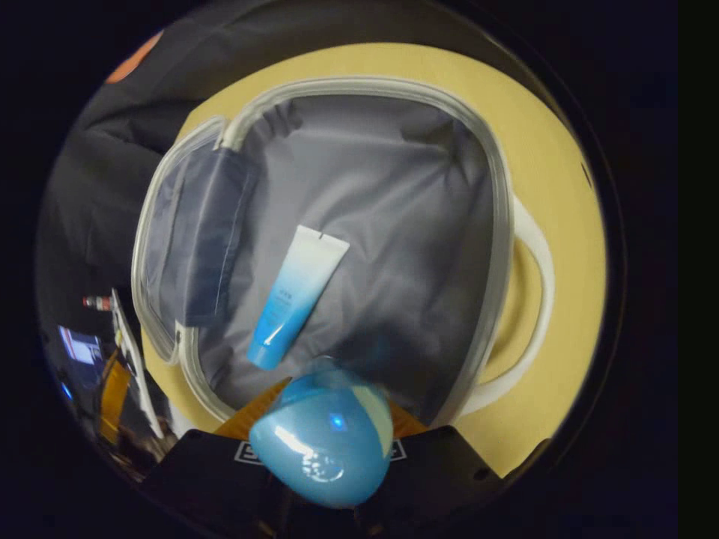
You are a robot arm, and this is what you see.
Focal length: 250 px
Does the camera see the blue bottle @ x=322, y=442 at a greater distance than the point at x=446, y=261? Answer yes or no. No.
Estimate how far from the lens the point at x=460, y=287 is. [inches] The camera is 6.1 inches from the point at x=460, y=287.
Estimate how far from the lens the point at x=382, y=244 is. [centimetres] About 18.6 centimetres from the camera.
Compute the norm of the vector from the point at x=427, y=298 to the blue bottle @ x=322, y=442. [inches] About 5.1 inches.
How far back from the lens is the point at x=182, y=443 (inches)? About 1.8 inches from the camera.
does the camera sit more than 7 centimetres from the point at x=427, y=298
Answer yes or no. Yes.
